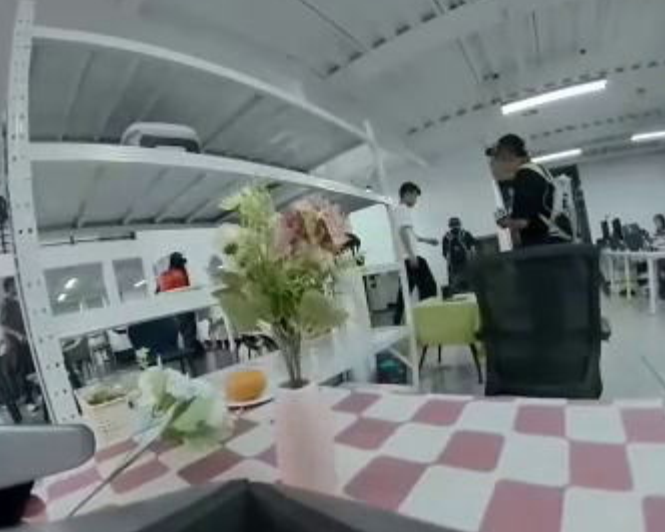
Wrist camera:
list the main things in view A pink vase with flowers, a loose white flower stem, a small basket, a round orange item on a plate, a checkered tablecloth, white shelves, a black office chair, a yellow-green chair and several people.
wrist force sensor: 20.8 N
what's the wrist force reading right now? 20.8 N
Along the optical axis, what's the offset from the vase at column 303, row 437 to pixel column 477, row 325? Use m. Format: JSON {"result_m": 2.05}
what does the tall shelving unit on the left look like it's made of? White-painted metal
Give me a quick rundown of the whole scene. It's a large indoor workspace with a white ceiling and strip lights, and several people are standing in the background. Up close there's a table with a checkered cloth holding flowers, a basket and an orange fruit-like item on a plate. A tall shelving unit stands behind the table on the left, and a black office chair is on the right.
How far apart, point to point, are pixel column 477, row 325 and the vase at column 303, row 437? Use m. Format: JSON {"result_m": 2.36}
